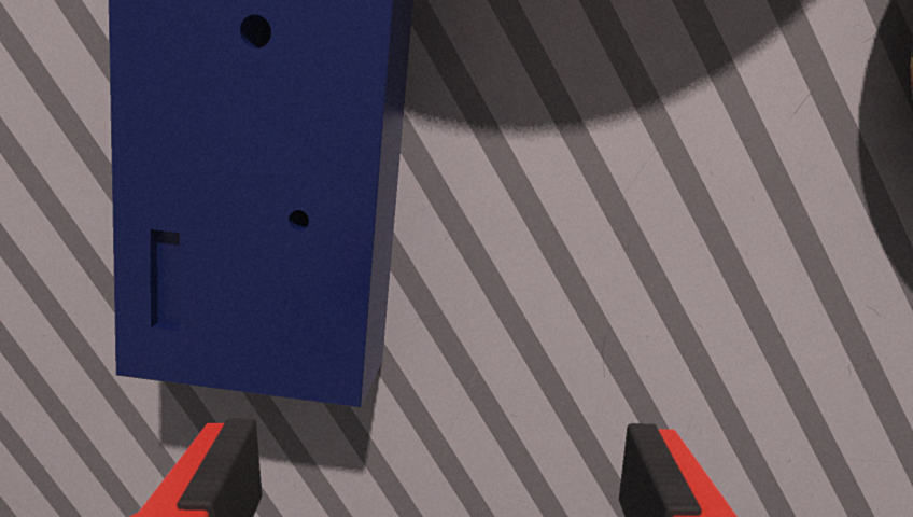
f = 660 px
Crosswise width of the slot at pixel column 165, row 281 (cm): 1 centimetre
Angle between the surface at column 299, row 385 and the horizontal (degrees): 0 deg
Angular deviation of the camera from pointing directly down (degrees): 14 deg
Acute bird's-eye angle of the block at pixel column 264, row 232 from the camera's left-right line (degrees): 84 deg
